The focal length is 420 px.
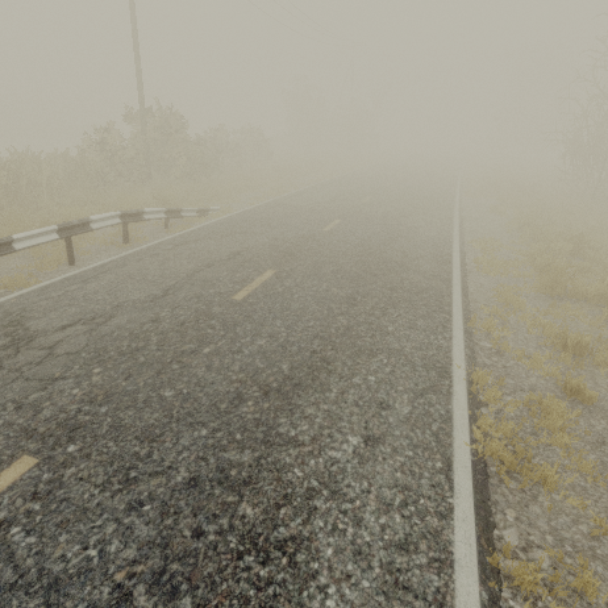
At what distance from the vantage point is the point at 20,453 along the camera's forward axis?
3595mm

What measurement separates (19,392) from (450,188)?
23908 millimetres

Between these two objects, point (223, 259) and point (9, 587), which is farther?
point (223, 259)

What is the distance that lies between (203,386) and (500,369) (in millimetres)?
4271

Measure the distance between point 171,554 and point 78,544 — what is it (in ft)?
2.23

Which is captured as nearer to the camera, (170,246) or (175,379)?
(175,379)

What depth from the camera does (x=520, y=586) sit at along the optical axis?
128 inches

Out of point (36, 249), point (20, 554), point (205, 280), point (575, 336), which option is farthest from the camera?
point (36, 249)

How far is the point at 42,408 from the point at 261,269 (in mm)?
5265

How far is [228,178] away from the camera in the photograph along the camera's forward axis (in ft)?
72.5

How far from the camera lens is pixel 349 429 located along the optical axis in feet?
14.5

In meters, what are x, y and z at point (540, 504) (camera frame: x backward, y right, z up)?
(-4.03, 2.16, -1.85)

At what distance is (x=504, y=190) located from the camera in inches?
956

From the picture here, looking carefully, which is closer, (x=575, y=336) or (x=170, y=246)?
(x=575, y=336)

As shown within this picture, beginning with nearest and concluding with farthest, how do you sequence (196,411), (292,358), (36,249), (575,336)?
(196,411) < (292,358) < (575,336) < (36,249)

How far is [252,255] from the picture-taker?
9.62 m

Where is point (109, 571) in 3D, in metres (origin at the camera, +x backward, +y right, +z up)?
(-2.75, -1.32, -1.81)

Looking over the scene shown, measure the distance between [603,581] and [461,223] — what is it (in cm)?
1375

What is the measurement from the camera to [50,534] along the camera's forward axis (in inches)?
116
